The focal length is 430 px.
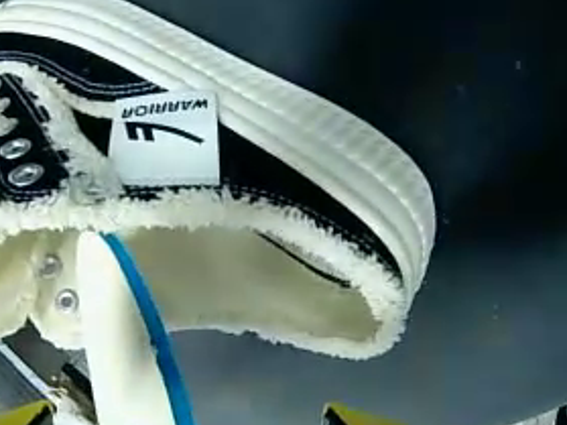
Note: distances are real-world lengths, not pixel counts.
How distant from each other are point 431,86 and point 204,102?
0.075 meters

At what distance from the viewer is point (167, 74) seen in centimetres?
14.2

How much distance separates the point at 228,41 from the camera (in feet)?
0.510

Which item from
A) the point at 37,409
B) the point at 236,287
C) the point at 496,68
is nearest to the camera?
the point at 37,409

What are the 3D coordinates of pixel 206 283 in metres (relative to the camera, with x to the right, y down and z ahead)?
(-0.030, 0.028, 0.163)

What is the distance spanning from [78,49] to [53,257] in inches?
3.47

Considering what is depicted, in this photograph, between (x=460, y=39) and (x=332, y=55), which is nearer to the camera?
(x=460, y=39)

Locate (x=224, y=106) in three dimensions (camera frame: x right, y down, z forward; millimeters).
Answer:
(-19, -35, 140)

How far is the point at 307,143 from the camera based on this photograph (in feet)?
0.454

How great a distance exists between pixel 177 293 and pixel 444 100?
11.9 cm

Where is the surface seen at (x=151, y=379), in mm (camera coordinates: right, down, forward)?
(-35, 46, 108)

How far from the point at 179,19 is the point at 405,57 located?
0.294 feet

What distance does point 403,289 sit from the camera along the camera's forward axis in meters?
0.131

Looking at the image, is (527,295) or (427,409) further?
(427,409)

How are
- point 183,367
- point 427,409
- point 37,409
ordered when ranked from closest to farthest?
1. point 37,409
2. point 427,409
3. point 183,367

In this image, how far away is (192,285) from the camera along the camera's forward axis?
0.529 feet

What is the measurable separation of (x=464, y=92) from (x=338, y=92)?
45 millimetres

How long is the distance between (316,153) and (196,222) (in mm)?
45

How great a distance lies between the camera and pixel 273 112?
14.3 centimetres

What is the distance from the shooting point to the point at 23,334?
5.227ft

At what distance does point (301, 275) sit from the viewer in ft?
0.549

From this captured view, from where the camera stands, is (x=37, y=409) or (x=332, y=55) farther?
(x=332, y=55)

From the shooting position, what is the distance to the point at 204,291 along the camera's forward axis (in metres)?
0.162
